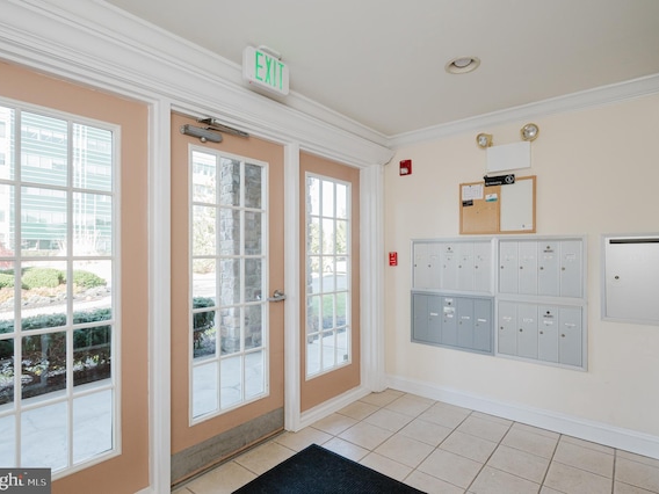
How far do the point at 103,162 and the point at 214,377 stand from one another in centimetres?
137

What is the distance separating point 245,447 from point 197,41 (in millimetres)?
2500

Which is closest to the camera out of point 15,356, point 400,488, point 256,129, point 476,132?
point 15,356

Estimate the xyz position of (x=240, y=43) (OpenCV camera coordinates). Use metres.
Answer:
(-0.49, -1.13, 2.05)

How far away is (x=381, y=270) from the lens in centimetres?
355

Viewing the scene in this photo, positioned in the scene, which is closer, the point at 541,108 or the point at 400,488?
the point at 400,488

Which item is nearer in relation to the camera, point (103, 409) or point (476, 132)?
point (103, 409)

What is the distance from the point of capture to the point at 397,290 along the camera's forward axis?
11.8 ft

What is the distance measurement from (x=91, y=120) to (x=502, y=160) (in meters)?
2.79

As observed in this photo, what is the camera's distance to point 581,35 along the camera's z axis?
1879 millimetres

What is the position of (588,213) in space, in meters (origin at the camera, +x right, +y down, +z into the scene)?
(1.86, -0.24, 2.56)

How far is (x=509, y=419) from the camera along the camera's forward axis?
9.40 feet

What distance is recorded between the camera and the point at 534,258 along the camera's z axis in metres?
2.78

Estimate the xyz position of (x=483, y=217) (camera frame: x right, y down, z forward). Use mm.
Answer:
(1283, -246, 3013)

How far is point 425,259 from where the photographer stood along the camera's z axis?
11.1 ft

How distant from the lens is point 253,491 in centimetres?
205

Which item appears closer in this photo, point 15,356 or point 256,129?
point 15,356

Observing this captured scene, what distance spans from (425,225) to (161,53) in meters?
2.41

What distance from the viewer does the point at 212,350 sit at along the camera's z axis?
231 cm

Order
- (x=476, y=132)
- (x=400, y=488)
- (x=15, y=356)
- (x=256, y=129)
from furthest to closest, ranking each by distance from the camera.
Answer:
(x=476, y=132) → (x=256, y=129) → (x=400, y=488) → (x=15, y=356)

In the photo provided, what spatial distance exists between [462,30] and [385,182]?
186 centimetres

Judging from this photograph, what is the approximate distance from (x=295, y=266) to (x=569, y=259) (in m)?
2.01

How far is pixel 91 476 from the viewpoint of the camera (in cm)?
180
